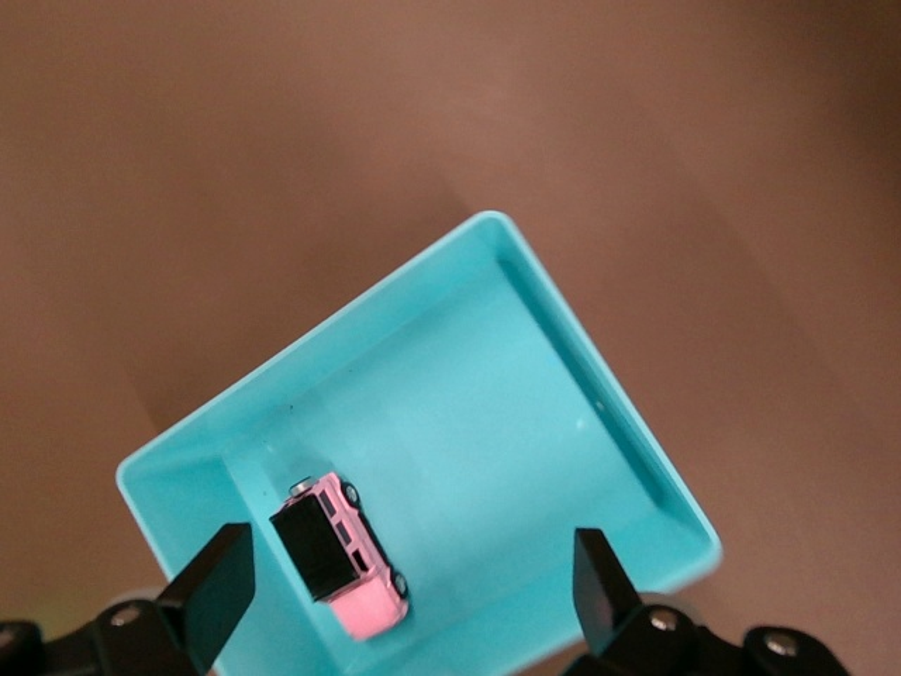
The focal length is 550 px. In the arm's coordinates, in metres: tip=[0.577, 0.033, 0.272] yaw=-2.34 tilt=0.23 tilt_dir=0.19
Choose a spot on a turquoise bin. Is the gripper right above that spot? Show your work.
Turquoise bin: at (591, 409)
Going straight down, the gripper lands at: (500, 424)
Offset right in the image ≈ 0.067 m
Offset up in the image ≈ 0.012 m
Image right, in the arm's axes = (cos(yaw), sin(yaw)) = (cos(-2.34), sin(-2.34)) = (-0.696, -0.718)
Image up, in the arm's axes = (-sin(yaw), cos(yaw)) = (0.718, -0.696)
Move = offset right * image right + offset up * image up = 0.067 * (-0.696, -0.718) + 0.012 * (0.718, -0.696) = (-0.038, -0.056) m
Target = tip + move = (0.577, 0.033) + (-0.038, -0.056) = (0.539, -0.023) m
Distance to move = sqrt((-0.038)^2 + (-0.056)^2) = 0.068 m
Lined up (within 0.02 m)? 0.068 >= 0.02, so no
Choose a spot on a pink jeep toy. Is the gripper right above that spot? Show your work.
Pink jeep toy: at (344, 556)
Going straight down, the gripper lands at: (500, 424)
Offset right in the image ≈ -0.108 m
Offset up in the image ≈ -0.089 m
Image right, in the arm's axes = (cos(yaw), sin(yaw)) = (cos(-2.34), sin(-2.34)) = (-0.696, -0.718)
Image up, in the arm's axes = (-sin(yaw), cos(yaw)) = (0.718, -0.696)
Move = offset right * image right + offset up * image up = -0.108 * (-0.696, -0.718) + (-0.089) * (0.718, -0.696) = (0.011, 0.139) m
Target = tip + move = (0.577, 0.033) + (0.011, 0.139) = (0.588, 0.172) m
Distance to move = sqrt(0.011^2 + 0.139^2) = 0.139 m
Lined up (within 0.02 m)? 0.139 >= 0.02, so no
